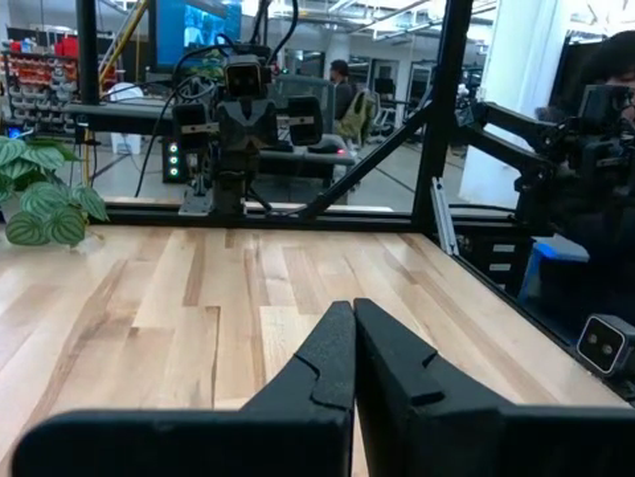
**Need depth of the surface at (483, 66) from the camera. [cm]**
357.8 cm

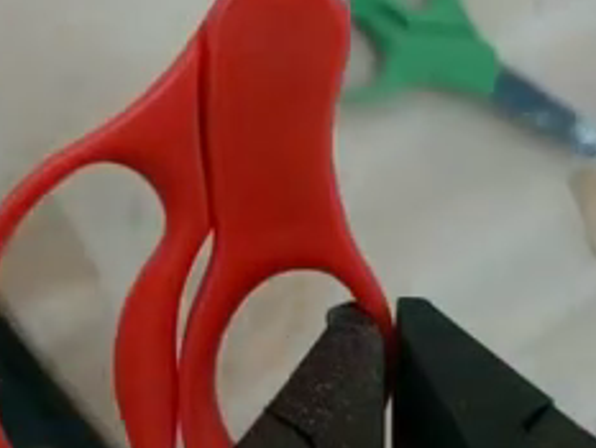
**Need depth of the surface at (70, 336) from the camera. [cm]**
22.3 cm

